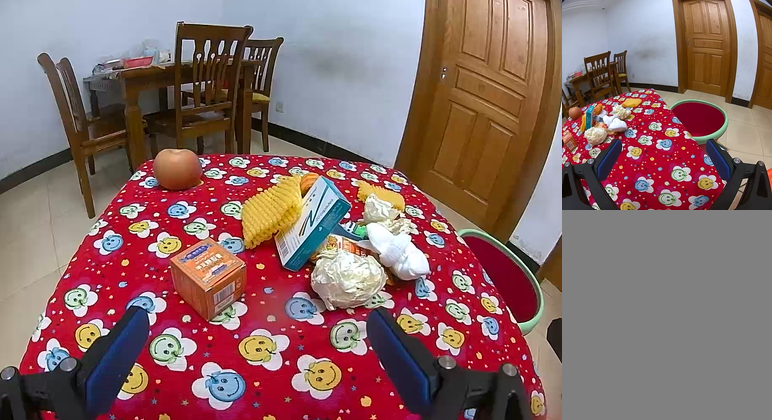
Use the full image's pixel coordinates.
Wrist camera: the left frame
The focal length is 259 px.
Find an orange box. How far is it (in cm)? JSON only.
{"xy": [207, 278], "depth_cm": 19.2}
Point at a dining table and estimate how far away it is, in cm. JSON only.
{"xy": [152, 79], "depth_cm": 93.1}
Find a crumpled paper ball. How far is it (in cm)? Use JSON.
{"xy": [347, 278], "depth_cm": 19.9}
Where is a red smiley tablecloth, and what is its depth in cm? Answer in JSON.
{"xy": [263, 376], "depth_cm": 17.2}
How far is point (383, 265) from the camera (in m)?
0.249
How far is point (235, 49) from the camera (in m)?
1.046
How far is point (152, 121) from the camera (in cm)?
124.1
